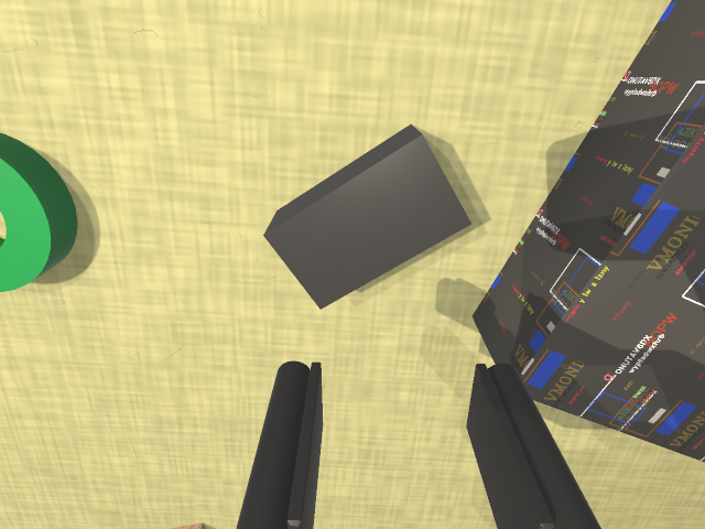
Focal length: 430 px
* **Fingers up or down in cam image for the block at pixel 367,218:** Up
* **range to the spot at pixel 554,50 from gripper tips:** 15cm
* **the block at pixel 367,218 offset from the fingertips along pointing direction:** 7cm
